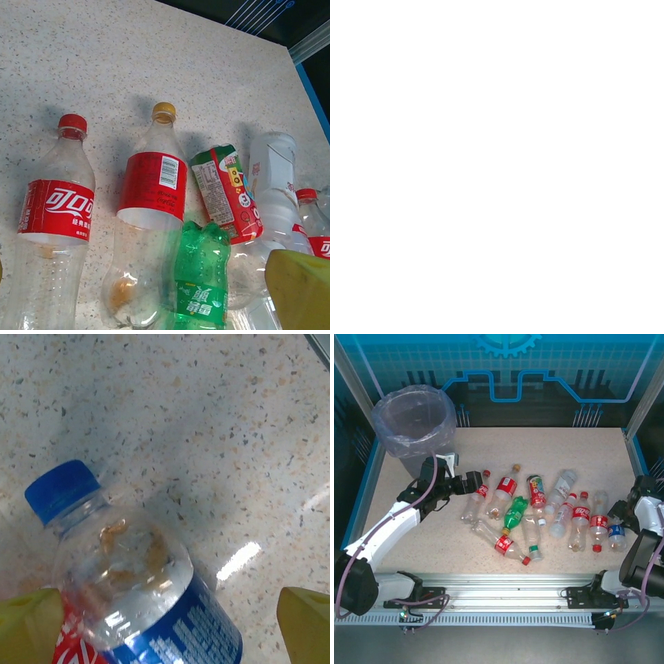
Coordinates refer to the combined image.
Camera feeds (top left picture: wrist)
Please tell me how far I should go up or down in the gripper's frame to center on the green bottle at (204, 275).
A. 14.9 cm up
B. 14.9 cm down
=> B
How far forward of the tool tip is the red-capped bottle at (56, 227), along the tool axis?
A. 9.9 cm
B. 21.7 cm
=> A
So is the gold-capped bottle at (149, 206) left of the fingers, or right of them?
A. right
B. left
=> A
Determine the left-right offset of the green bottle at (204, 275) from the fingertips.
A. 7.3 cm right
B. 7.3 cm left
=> A
